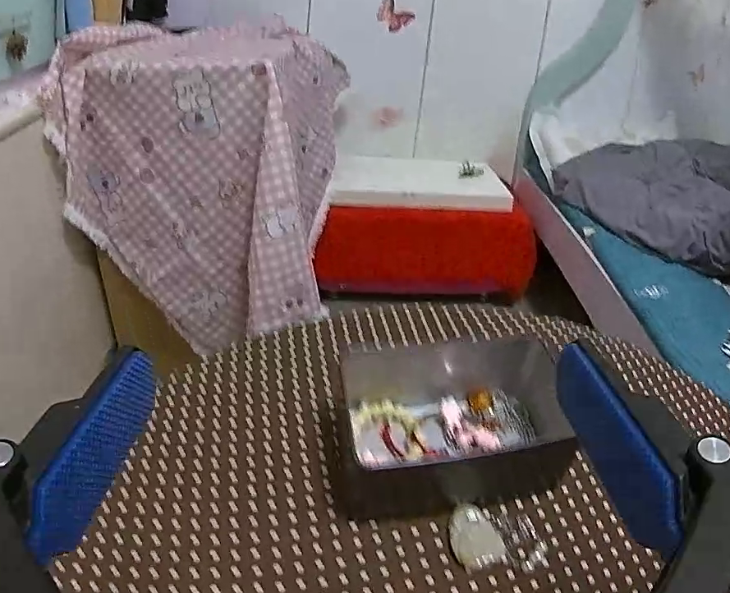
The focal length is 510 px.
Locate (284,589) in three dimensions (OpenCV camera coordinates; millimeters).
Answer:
(-44, 171, 254)

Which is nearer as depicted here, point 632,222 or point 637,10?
point 632,222

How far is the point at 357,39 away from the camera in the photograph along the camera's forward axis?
1.465 meters

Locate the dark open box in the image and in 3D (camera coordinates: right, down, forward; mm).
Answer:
[458,481], at (54, 109, 278)

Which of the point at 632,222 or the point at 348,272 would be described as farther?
the point at 348,272

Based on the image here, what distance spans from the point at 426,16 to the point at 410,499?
1.531 metres

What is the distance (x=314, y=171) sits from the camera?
131.8 cm

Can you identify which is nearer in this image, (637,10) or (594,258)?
(594,258)

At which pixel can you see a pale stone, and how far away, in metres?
(476,535), 0.280 metres

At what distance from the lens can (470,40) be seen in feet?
4.849

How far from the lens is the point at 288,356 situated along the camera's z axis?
41.3 centimetres

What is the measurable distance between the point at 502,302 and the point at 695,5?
135.5 cm

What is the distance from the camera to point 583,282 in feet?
4.133

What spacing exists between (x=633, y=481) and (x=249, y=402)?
12.73 inches

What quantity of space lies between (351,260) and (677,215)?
3.103ft

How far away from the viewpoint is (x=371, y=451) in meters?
0.335

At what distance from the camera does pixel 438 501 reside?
28.9cm

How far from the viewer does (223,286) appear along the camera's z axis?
41.47 inches

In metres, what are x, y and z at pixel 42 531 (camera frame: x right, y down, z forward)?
(-0.049, 0.040, 0.062)
